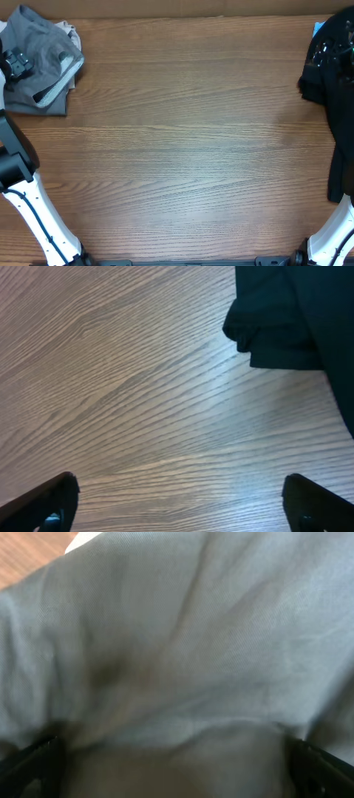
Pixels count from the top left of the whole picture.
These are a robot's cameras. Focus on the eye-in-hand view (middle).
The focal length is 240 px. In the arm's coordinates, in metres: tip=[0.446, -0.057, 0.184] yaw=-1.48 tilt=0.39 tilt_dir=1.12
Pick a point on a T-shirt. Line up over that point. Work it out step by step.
T-shirt: pixel (316, 318)
Spot straight below the gripper: (236, 392)
Offset right in the image ≈ 0.065 m
Offset up in the image ≈ 0.075 m
Image right, in the arm's axes = (cos(yaw), sin(yaw)) = (cos(-1.48), sin(-1.48)) = (0.091, -0.996)
Image up, in the arm's axes = (-sin(yaw), cos(yaw)) = (0.996, 0.091)
Move = offset right * image right + offset up * image up = 0.065 * (0.091, -0.996) + 0.075 * (0.996, 0.091) = (0.081, -0.058) m
New position = tip + move = (0.446, -0.057) + (0.081, -0.058) = (0.527, -0.115) m
Distance to move = sqrt(0.081^2 + (-0.058)^2) = 0.100 m
Already lined up (within 0.02 m)? 0.100 >= 0.02, so no
